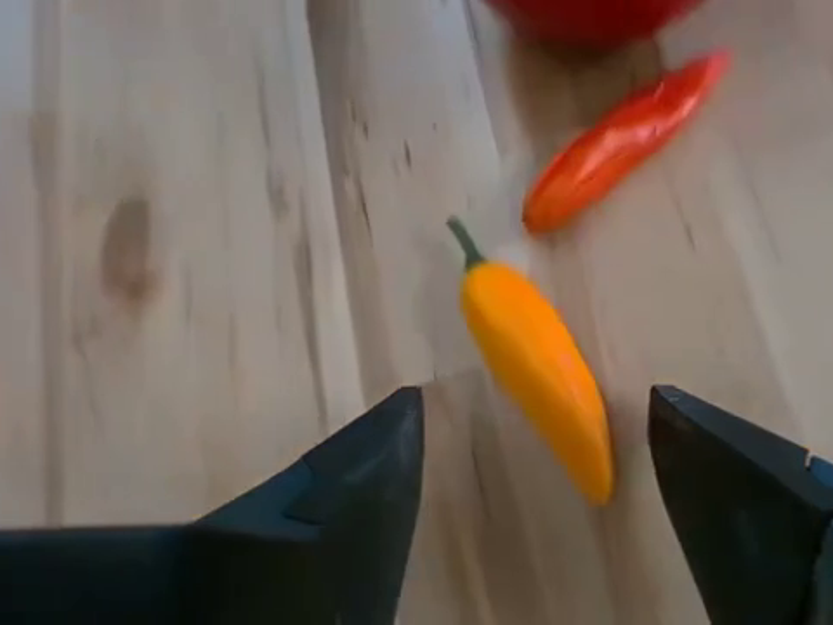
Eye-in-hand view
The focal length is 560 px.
What would the red pepper seen at (623,139) measure tip to tip? Answer: 6 centimeters
Give me the depth of the orange pepper seen at (535,368). Answer: 11 centimeters
Tell me how far into the scene the red pepper seen at (623,139) sits, measured from the camera. Answer: 12 centimeters
Please determine how far apart the red pepper seen at (623,139) and the orange pepper seen at (535,368) are. Answer: 5 centimeters
